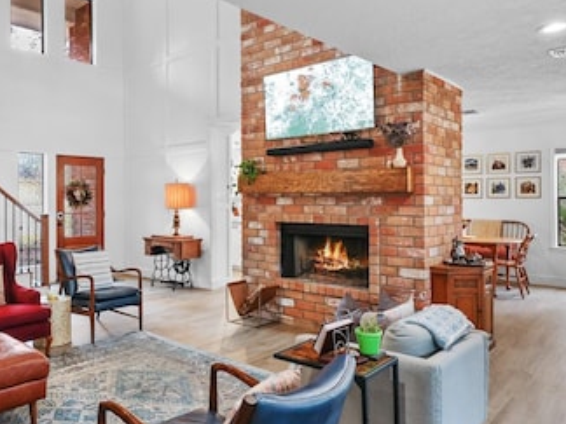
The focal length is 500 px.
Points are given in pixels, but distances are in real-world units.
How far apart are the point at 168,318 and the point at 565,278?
6120mm

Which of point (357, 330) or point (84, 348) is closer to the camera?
point (357, 330)

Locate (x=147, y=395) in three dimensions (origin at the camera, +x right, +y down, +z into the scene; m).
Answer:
(-0.94, 1.27, 3.30)

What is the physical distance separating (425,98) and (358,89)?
59 cm

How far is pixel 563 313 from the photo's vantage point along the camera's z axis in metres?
6.65

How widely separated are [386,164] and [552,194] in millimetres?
4731

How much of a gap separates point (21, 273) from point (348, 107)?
4.71 m

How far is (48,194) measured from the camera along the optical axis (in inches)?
289

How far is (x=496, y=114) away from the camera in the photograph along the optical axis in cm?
771

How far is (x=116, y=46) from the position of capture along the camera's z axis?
8431 millimetres

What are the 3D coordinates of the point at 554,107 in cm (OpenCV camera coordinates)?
(339, -135, 735)

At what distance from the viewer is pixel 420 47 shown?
163 inches

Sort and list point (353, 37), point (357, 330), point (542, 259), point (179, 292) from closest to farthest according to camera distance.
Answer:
point (357, 330)
point (353, 37)
point (179, 292)
point (542, 259)

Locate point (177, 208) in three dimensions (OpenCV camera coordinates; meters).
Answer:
(-1.63, -0.05, 7.41)

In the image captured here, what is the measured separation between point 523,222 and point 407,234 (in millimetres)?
4614

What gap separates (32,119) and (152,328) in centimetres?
420

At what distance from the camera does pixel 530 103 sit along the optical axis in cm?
700

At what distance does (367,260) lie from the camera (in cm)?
527

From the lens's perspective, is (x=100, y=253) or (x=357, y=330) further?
(x=100, y=253)

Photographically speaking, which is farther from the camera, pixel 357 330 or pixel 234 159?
pixel 234 159

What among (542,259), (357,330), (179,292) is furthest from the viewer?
(542,259)

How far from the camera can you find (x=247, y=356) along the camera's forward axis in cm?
427

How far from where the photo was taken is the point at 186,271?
7529mm
